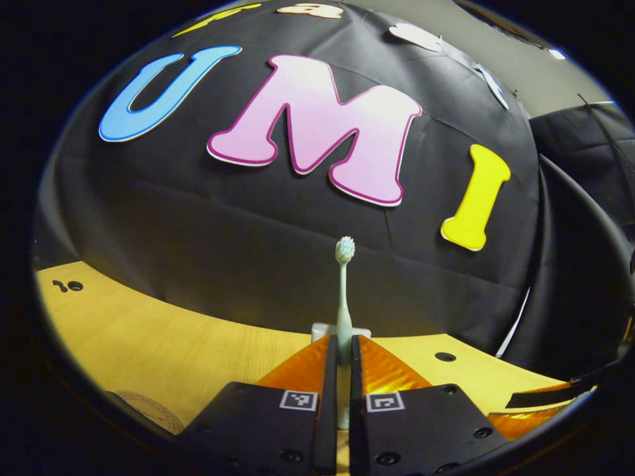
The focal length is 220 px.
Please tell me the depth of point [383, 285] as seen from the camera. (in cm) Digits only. 39.7
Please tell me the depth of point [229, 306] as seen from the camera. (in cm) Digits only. 36.0
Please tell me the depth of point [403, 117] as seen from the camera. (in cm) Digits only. 35.2
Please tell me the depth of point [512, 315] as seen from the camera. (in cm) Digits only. 46.5
